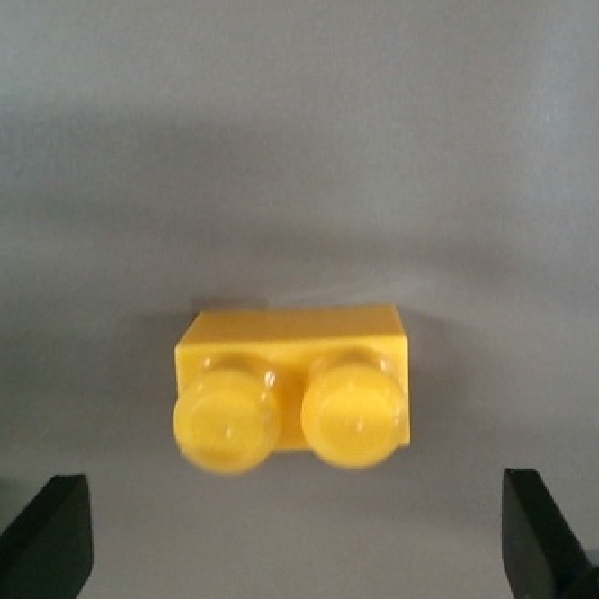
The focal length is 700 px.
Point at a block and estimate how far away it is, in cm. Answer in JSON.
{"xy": [272, 380], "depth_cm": 19.2}
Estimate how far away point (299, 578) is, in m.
0.24
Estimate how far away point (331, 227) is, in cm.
22.3
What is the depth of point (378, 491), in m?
0.23
